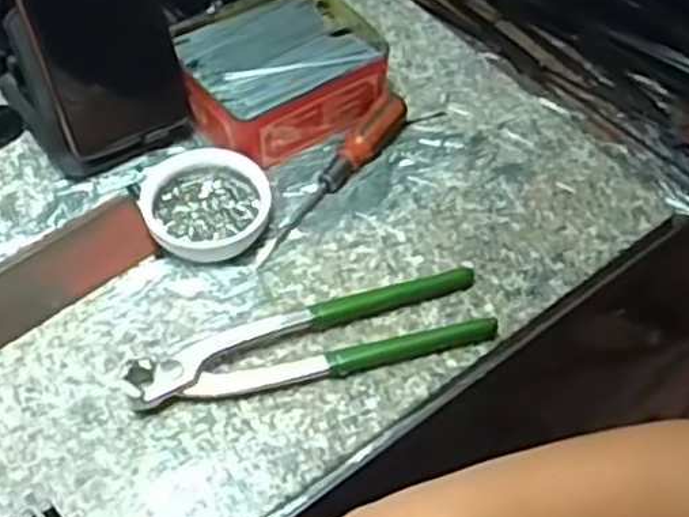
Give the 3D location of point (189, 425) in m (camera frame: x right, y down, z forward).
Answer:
(-0.080, 0.086, 0.447)

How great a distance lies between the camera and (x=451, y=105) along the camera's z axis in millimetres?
605

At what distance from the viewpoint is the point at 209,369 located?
0.47m

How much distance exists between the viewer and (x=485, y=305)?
0.50 meters

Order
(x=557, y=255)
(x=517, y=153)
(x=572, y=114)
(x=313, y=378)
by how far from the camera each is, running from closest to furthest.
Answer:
(x=313, y=378) → (x=557, y=255) → (x=517, y=153) → (x=572, y=114)

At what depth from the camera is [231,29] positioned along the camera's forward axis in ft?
1.91

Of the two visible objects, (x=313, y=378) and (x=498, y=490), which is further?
(x=313, y=378)

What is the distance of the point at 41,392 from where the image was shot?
0.46 meters

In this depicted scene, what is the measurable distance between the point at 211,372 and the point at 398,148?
205 millimetres

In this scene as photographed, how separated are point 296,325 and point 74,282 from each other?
132 mm

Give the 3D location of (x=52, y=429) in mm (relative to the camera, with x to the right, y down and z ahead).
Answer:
(-149, 87, 444)

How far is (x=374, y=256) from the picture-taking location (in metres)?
0.52

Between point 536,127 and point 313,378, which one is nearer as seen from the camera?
point 313,378

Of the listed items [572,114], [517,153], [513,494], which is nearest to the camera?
[513,494]

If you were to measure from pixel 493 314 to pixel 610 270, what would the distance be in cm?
9.2

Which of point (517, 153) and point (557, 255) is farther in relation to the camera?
point (517, 153)

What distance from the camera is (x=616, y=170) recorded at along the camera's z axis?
573 mm

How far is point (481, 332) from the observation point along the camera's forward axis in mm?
485

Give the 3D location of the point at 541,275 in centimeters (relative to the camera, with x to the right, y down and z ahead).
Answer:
(11.9, 1.0, 51.8)

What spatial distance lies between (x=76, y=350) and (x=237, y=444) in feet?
0.34

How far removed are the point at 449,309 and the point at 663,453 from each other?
0.17 meters

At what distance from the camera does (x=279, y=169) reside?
1.827 ft

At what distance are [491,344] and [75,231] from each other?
0.25 metres
